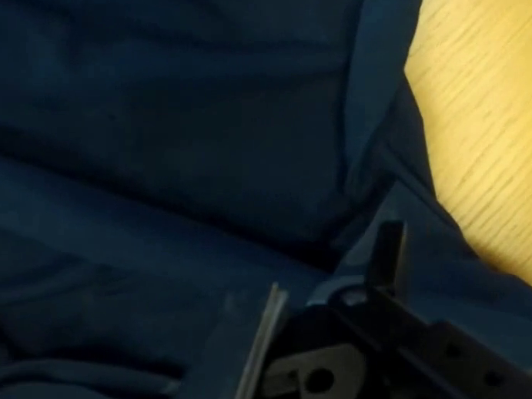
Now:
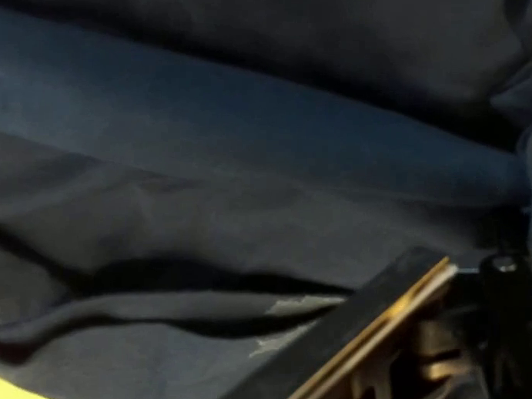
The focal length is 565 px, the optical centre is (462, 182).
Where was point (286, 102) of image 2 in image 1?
[202, 236]
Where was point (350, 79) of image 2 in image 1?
[246, 226]
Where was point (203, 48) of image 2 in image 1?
[158, 204]
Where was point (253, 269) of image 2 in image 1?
[162, 362]
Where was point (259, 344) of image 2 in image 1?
out of view
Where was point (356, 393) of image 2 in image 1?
on the gripper
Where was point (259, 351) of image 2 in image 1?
out of view
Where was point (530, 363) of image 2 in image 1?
on the gripper
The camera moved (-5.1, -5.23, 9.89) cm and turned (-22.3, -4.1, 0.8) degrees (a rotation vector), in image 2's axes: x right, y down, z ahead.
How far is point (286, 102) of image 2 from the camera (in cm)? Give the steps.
Match in image 1: (202, 236)
Lens distortion: small
Corrected for the turn = (202, 236) rotated by (22.3, 4.1, -0.8) degrees = (240, 16)
Parallax in y = 16 - 102 = -86 px
Pixels from centre = 16 - 182 = -166 px
Depth = (focal length * move down - pixels from centre * move ahead) / parallax = (565 * (-5.23) - (-166) * 9.89) / (-86) = (-2954.95 - (-1641.74)) / (-86) = -1313.21 / (-86) = 15.3 cm
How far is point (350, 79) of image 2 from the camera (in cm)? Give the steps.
Match in image 1: (246, 226)
Lens distortion: small
Corrected for the turn = (246, 226) rotated by (22.3, 4.1, -0.8) degrees = (282, 5)
Parallax in y = 5 - 79 = -74 px
Pixels from centre = 5 - 182 = -177 px
Depth = (focal length * move down - pixels from centre * move ahead) / parallax = (565 * (-5.23) - (-177) * 9.89) / (-74) = (-2954.95 - (-1750.53)) / (-74) = -1204.42 / (-74) = 16.3 cm
